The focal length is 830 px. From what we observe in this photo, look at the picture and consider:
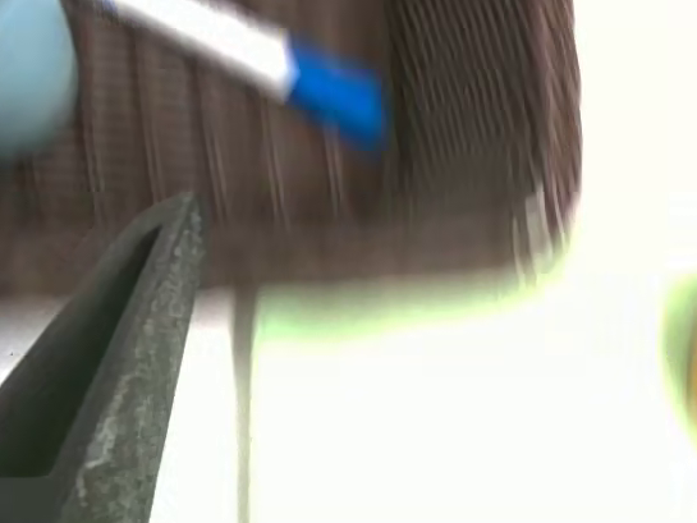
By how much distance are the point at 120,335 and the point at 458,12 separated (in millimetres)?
235

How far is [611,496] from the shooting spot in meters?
0.319

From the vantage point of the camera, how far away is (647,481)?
0.322 m

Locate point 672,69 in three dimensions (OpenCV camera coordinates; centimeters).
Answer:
(15.0, -8.9, 36.8)

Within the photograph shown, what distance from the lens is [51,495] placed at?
7.4cm

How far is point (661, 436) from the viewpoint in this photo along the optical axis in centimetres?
32.7

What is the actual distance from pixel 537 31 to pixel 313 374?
0.149 meters

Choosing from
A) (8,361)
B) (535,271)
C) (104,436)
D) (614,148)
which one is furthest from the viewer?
(614,148)

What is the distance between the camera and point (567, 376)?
328mm

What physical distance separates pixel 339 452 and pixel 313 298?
4.00 inches

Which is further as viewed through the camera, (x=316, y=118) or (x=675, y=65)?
(x=675, y=65)

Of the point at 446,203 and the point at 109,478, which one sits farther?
the point at 446,203

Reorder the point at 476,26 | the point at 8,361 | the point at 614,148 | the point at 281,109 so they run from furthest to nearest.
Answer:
the point at 614,148, the point at 281,109, the point at 8,361, the point at 476,26

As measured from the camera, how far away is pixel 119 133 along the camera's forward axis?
1.048 ft

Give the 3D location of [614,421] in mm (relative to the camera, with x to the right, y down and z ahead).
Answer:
(108, 65, 326)

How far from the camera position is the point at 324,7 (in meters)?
0.342

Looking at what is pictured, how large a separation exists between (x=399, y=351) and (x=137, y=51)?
0.154 meters

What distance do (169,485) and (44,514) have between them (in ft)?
0.792

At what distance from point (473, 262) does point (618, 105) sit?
0.168m

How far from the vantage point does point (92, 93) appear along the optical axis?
321mm

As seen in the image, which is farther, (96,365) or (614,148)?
(614,148)

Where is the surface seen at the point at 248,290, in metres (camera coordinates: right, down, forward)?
(-0.026, 0.008, 0.227)

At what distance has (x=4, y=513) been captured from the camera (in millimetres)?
73
